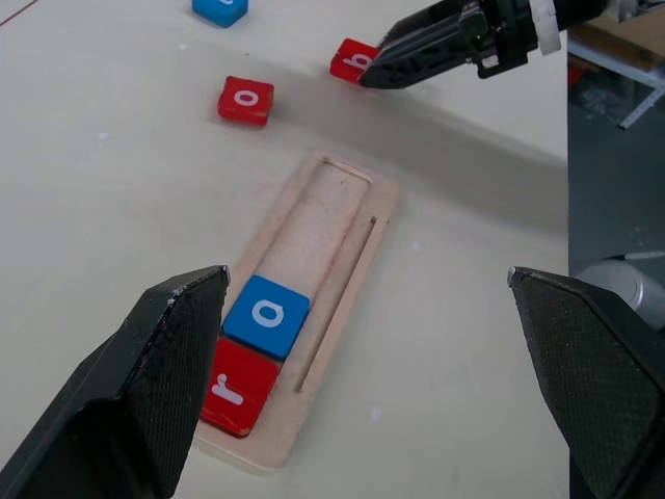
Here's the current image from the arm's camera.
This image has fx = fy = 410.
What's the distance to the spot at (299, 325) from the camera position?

0.187 meters

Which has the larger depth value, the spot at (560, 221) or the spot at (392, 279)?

the spot at (560, 221)

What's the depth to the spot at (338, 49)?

0.291 meters

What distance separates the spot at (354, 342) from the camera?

0.197 meters

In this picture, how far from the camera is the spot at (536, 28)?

0.212 meters

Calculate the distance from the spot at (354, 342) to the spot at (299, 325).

0.029 meters

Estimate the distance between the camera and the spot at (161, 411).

0.067 meters

